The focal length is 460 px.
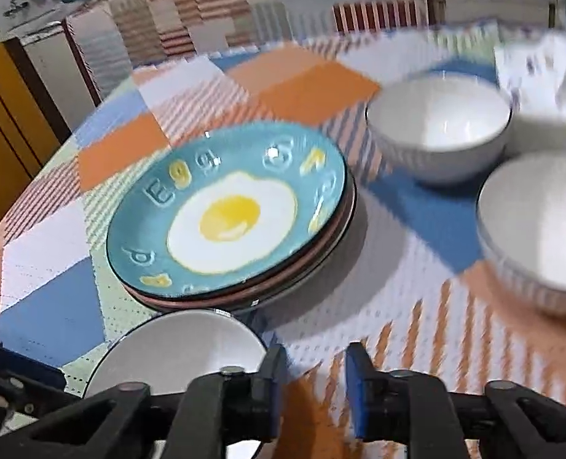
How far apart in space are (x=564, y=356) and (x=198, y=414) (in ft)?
0.807

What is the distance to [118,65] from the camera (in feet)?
5.507

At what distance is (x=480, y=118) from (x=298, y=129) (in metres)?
0.159

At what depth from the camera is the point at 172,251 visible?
36.4cm

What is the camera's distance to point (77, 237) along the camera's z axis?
46.3 cm

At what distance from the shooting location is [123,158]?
1.819ft

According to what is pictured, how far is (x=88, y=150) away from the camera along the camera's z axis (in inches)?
23.80

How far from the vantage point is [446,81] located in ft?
1.249

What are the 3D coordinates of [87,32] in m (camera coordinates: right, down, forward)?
(-0.784, -0.787, 1.586)

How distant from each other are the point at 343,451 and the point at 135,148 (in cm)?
45.7

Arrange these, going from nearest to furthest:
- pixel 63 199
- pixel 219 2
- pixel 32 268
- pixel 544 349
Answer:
1. pixel 544 349
2. pixel 32 268
3. pixel 63 199
4. pixel 219 2

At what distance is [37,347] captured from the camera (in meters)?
0.361

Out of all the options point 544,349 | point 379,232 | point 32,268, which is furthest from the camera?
point 32,268

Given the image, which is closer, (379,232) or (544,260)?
(544,260)

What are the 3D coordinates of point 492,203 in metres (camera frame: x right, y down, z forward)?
(0.135, -0.018, 0.274)

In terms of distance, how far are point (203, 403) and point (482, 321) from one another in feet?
0.778

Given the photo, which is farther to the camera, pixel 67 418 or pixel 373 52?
pixel 373 52

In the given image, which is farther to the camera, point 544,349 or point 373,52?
point 373,52

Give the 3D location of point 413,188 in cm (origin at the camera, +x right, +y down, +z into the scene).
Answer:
(11.0, -3.6, 37.6)

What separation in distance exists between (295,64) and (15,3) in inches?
91.55

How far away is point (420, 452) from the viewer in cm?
6.3

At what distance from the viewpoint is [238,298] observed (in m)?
0.287

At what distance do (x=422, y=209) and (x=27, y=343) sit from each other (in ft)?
1.215
